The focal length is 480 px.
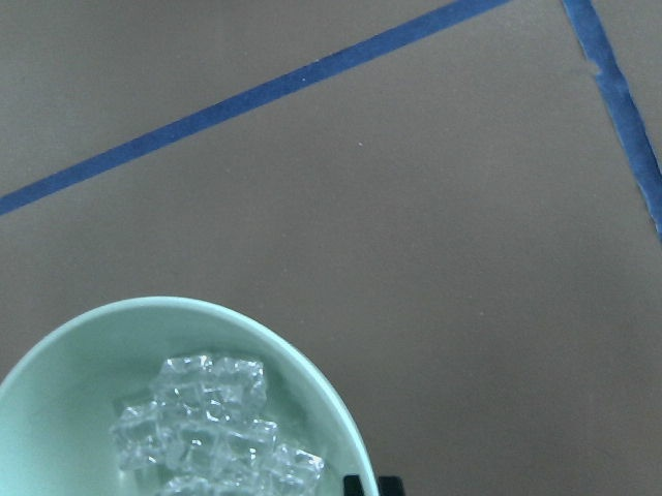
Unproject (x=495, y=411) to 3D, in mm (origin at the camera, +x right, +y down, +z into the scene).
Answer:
(63, 64, 185)

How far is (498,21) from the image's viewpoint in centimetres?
19.9

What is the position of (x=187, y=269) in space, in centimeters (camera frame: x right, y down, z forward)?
(-6.9, 1.1, 22.8)

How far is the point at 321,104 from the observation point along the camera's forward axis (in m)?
0.22

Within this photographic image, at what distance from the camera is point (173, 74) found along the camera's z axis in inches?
9.50

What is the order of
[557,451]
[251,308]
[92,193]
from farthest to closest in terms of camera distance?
[92,193] > [251,308] > [557,451]

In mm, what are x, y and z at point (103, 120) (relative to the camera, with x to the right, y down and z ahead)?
(-120, -66, 251)

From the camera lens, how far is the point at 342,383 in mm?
203

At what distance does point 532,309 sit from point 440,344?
1.50 inches

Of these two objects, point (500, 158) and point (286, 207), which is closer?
point (500, 158)

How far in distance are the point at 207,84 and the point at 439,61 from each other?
0.366ft

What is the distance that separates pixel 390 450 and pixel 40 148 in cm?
23.8

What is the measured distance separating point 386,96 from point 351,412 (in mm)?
137

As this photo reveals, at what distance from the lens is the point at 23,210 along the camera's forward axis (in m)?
0.26

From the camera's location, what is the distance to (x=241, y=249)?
222mm

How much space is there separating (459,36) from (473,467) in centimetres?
17.6

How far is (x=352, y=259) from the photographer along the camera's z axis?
207mm

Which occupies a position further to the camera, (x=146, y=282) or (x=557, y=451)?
(x=146, y=282)

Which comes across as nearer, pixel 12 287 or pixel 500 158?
pixel 500 158

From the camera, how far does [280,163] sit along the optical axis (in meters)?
0.22

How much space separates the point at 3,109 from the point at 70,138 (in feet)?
0.18

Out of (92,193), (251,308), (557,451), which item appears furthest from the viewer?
(92,193)

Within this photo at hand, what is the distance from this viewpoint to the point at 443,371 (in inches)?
7.57
